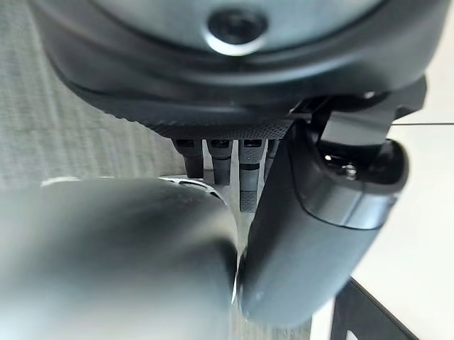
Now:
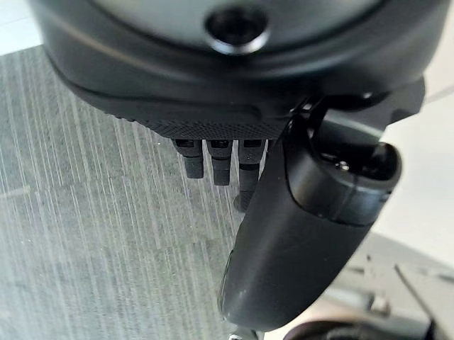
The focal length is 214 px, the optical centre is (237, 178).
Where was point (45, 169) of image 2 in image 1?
out of view
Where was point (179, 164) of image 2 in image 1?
hidden
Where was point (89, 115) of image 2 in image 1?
hidden
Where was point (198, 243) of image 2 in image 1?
hidden
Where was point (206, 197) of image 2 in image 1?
hidden
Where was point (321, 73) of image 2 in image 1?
on the gripper
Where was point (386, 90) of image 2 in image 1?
on the gripper
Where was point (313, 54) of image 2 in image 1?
on the gripper
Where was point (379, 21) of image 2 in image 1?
on the gripper
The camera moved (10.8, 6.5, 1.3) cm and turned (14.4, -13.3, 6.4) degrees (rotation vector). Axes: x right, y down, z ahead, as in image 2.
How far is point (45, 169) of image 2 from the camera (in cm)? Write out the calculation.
In image 1: out of view, so can't triangulate
Depth by eye: about 60.9 cm
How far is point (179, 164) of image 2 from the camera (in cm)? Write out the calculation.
In image 1: hidden, so can't triangulate
Depth by eye: about 61.4 cm
